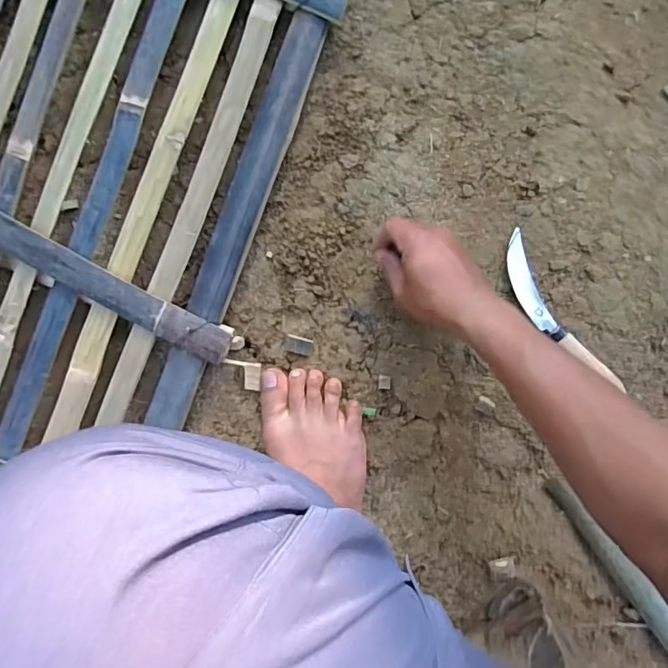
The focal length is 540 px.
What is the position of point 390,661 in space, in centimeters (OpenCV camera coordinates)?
(2.3, 12.6, 21.4)

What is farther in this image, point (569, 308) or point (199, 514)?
point (569, 308)

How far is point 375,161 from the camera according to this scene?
0.566m

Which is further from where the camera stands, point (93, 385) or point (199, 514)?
point (93, 385)

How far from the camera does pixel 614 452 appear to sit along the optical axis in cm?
35.1

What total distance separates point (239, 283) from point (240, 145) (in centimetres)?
15.0

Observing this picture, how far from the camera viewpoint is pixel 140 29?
57.2 centimetres

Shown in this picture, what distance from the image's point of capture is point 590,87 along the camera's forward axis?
0.558 m

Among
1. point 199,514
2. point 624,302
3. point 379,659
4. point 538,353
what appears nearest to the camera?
point 199,514

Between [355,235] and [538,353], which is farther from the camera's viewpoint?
[355,235]

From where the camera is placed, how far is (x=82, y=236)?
22.56 inches

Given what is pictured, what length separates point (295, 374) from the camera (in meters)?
0.580

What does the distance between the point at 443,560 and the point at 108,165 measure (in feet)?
1.805

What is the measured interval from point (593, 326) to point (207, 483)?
18.54 inches

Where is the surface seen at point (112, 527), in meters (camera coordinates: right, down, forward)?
(-0.063, 0.055, 0.162)

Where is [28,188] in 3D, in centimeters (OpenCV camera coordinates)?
(-34.2, -16.6, 61.6)

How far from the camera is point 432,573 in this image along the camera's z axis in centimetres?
58.7

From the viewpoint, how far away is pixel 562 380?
39.2 cm

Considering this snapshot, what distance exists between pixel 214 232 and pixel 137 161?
0.129 metres

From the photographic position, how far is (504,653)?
0.508 meters

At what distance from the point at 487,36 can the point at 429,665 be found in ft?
1.915

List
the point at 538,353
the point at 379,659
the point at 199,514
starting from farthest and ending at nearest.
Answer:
the point at 538,353 → the point at 379,659 → the point at 199,514

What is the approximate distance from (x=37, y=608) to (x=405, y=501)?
47.8 cm
